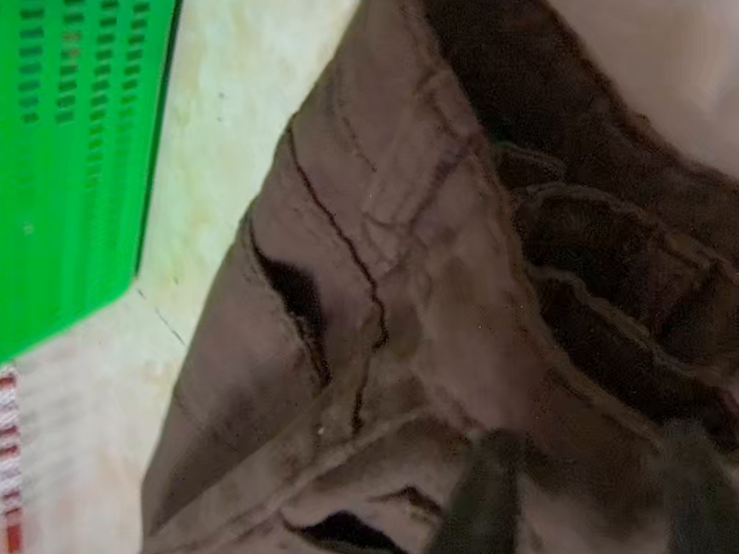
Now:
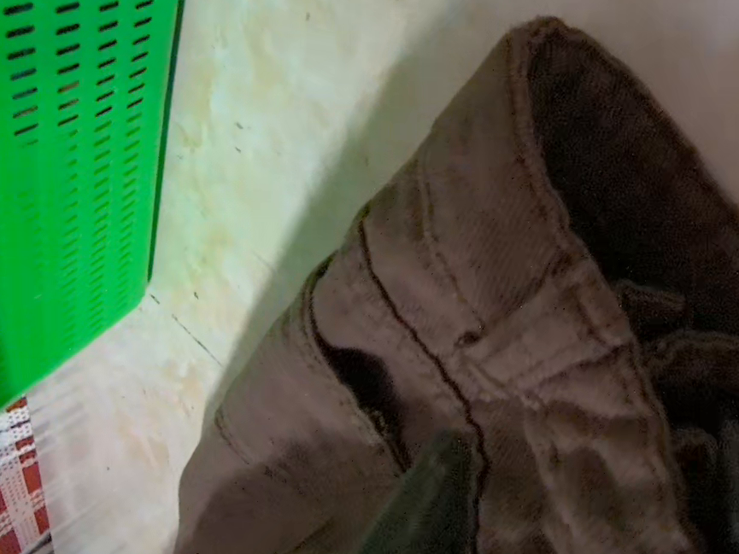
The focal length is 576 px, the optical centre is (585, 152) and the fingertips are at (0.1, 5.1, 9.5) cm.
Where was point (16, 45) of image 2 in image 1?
out of view
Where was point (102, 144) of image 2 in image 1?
[99, 104]
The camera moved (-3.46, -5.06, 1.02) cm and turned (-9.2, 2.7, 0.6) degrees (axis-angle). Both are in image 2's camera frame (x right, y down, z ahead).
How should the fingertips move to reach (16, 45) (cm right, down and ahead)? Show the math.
In image 1: out of view, so can't triangulate
Depth by eye ≈ 16.3 cm
Right of the camera ≈ -16.2 cm
Down from the camera ≈ -2.8 cm
Offset = (right, down, depth) - fingertips = (-16.2, -2.8, 16.3) - (0.1, 5.1, 9.5) = (-16.3, -7.9, 6.8) cm
Is that point where the fingertips would close? no
